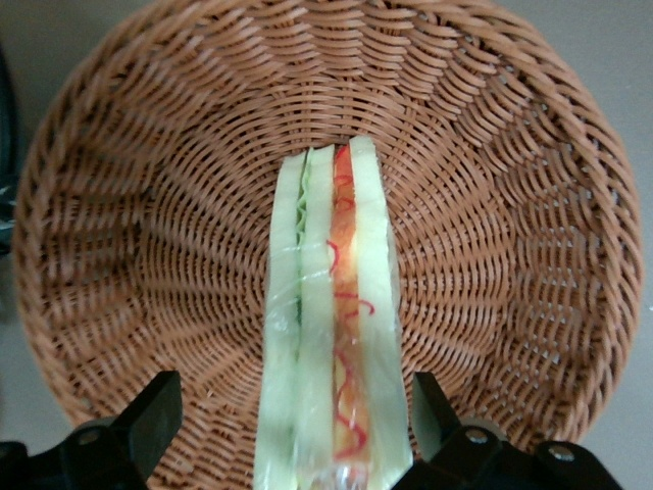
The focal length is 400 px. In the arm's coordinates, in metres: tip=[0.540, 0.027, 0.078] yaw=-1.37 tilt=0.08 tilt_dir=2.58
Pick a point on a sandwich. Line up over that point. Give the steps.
Sandwich: pixel (332, 338)
Going straight down, the gripper lands at: (300, 377)
Error right in the image ≈ 0.014 m
Error up in the image ≈ 0.026 m
Image right, in the arm's axes = (cos(yaw), sin(yaw)) = (cos(-1.37), sin(-1.37)) = (0.199, -0.980)
Image up, in the arm's axes = (-sin(yaw), cos(yaw)) = (0.980, 0.199)
Move = error right · image right + error up · image up = 0.014 · (0.199, -0.980) + 0.026 · (0.980, 0.199) = (0.028, -0.009) m
Goal = tip + move = (0.540, 0.027) + (0.028, -0.009) = (0.568, 0.018) m
Distance to move = √(0.028² + (-0.009)²) = 0.029 m
Lined up before the move (within 0.02 m)? 0.029 ≥ 0.02, so no
